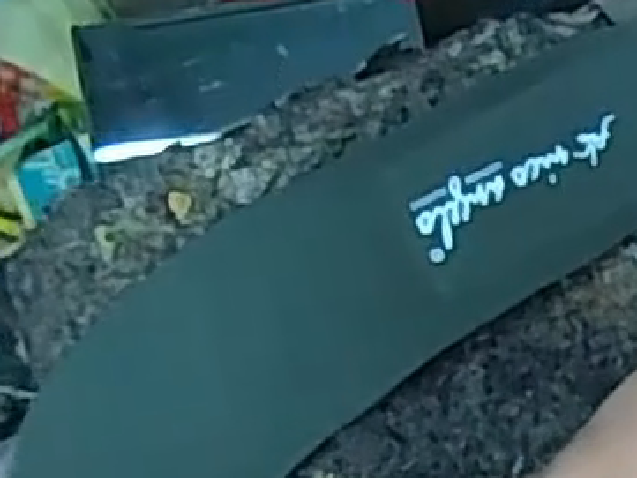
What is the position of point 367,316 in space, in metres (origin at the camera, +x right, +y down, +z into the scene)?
(0.017, 0.026, 0.401)

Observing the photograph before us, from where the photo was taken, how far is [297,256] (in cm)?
41.4

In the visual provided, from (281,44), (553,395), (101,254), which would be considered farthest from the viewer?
(281,44)

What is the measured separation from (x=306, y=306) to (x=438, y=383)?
0.175 ft

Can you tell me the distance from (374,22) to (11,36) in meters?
0.27

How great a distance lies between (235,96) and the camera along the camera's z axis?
801 mm

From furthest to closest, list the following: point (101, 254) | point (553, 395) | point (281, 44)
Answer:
1. point (281, 44)
2. point (101, 254)
3. point (553, 395)

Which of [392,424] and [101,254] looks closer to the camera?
[392,424]

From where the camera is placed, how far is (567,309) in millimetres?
382

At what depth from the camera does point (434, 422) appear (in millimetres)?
392

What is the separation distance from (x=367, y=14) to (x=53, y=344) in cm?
42.6

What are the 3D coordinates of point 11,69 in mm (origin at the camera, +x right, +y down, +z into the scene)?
(-214, -119, 887)

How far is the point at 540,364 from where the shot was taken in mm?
381

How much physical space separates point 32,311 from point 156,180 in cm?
6.7

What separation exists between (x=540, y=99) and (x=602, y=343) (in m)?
0.08

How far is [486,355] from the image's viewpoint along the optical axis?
389 millimetres

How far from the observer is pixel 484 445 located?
1.258 ft

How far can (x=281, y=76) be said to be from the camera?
80.5 cm

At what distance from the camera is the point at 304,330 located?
408mm

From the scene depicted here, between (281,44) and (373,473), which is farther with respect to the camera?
(281,44)

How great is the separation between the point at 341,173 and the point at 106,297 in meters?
0.10

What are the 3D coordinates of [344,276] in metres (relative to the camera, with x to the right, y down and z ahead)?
(0.009, 0.013, 0.408)
